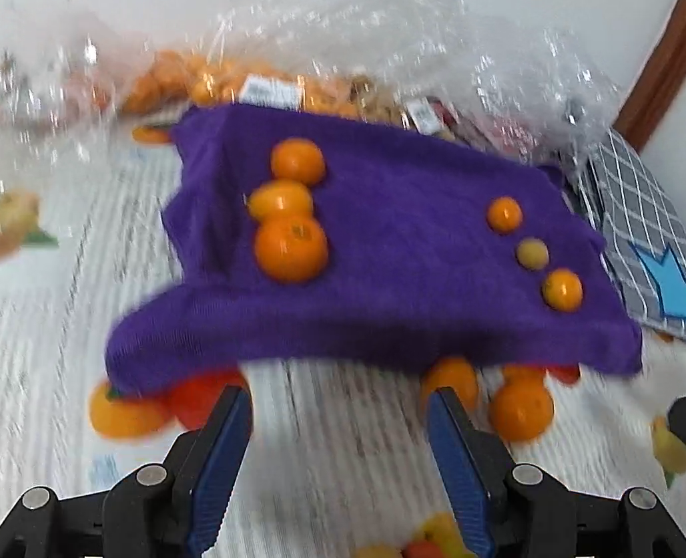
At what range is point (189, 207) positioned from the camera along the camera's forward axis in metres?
0.23

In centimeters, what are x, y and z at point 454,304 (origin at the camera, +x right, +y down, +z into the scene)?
(7.7, 1.7, 27.6)

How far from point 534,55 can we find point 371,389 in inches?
14.70

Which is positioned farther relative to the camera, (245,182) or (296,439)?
(245,182)

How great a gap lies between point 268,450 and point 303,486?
0.02 metres

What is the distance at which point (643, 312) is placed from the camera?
0.32 m

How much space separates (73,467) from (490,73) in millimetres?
513

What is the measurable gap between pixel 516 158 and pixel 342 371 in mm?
340

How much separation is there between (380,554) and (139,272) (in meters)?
0.20

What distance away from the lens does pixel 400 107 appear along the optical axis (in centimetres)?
38.7

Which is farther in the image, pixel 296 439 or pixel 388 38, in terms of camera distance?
pixel 388 38

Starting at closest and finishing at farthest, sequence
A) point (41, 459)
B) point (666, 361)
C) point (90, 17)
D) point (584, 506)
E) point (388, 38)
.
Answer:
1. point (584, 506)
2. point (41, 459)
3. point (90, 17)
4. point (666, 361)
5. point (388, 38)

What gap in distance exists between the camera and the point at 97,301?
0.20 m

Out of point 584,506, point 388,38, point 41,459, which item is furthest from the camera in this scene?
point 388,38

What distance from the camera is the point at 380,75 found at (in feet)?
1.31

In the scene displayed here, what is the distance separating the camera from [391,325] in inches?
8.36

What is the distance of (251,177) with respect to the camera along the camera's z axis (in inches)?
11.57

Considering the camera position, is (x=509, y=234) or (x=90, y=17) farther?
(x=509, y=234)

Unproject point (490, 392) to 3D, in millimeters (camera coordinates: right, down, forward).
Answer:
(94, 72, 244)

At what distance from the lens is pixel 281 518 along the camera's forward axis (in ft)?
0.54

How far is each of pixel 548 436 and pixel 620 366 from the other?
10.5cm

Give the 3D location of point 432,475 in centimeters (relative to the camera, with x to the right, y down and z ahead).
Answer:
(4.8, 10.5, 19.8)

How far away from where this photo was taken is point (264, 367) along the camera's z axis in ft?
0.70
